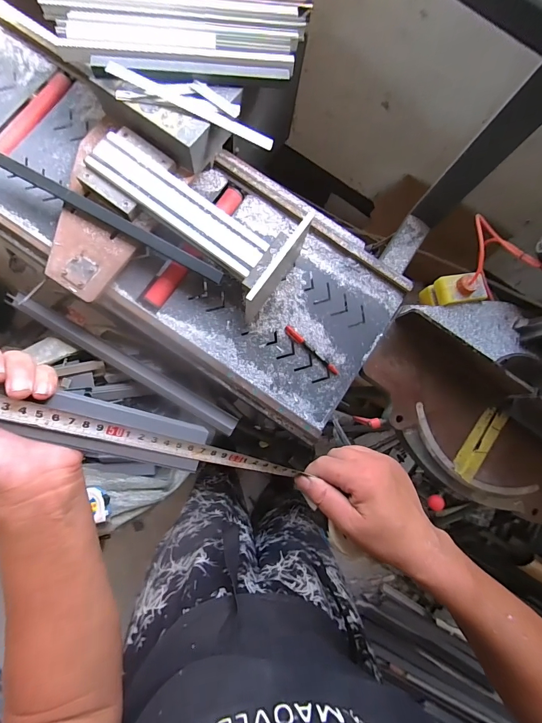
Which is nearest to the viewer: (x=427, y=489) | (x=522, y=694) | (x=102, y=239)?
(x=522, y=694)

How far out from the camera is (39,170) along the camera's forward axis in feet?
2.361

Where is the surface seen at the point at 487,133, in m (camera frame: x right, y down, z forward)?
(0.348, -0.367, 0.568)

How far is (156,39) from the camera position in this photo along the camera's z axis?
66.3 cm

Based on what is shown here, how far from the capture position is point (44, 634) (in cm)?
25.2

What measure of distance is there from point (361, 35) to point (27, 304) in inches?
38.59

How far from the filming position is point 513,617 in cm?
29.1

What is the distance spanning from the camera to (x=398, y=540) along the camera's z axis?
0.292m

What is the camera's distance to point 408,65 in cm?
83.2

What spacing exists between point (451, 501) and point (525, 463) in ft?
2.301

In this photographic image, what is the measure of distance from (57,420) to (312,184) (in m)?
1.455

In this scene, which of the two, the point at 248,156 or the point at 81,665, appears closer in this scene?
the point at 81,665

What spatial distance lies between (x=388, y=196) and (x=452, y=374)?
74.2 cm

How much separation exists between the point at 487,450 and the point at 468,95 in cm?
77.4

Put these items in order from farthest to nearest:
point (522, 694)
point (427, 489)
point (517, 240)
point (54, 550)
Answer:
point (427, 489), point (517, 240), point (522, 694), point (54, 550)

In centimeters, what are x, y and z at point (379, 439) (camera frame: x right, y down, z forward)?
(40.0, 28.7, 130.0)

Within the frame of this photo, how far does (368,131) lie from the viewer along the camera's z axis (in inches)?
41.71

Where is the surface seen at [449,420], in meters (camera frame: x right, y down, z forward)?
(0.366, 0.121, 0.726)

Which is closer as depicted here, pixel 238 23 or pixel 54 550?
pixel 54 550

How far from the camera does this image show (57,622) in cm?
25.7

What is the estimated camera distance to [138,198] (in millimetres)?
650

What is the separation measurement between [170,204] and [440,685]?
1677 mm

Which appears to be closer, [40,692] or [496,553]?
[40,692]
